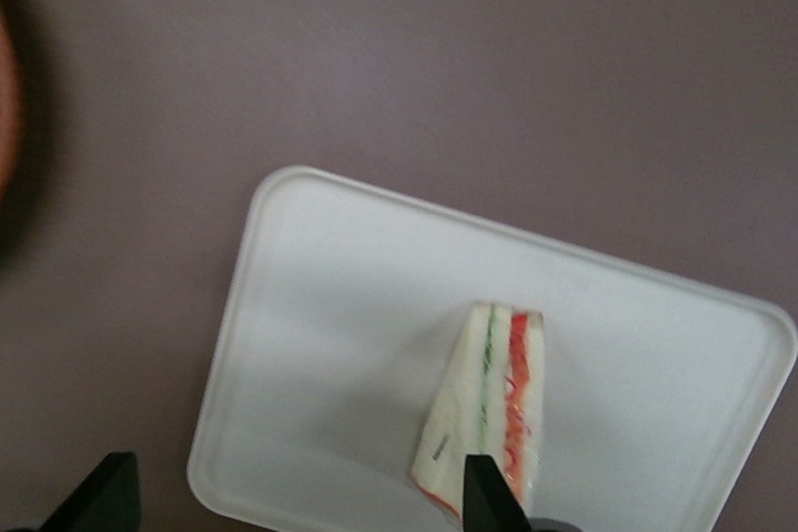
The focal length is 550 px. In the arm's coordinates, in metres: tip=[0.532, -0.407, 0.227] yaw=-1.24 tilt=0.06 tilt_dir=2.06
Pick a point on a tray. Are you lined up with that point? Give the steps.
Tray: pixel (357, 283)
Going straight down, the gripper lands at: (347, 304)
Error right in the picture ~ 0.007 m
Error up in the picture ~ 0.014 m
Picture right, in the arm's axes = (cos(yaw), sin(yaw)) = (cos(-1.24), sin(-1.24)) = (0.325, -0.946)
Picture up, in the arm's axes = (-sin(yaw), cos(yaw)) = (0.946, 0.325)
Move = error right * picture right + error up * picture up = 0.007 * (0.325, -0.946) + 0.014 * (0.946, 0.325) = (0.016, -0.002) m
Target = tip + move = (0.532, -0.407) + (0.016, -0.002) = (0.548, -0.409) m
Distance to move = sqrt(0.016**2 + (-0.002)**2) = 0.016 m
Lined up (within 0.02 m)? 0.016 < 0.02, so yes
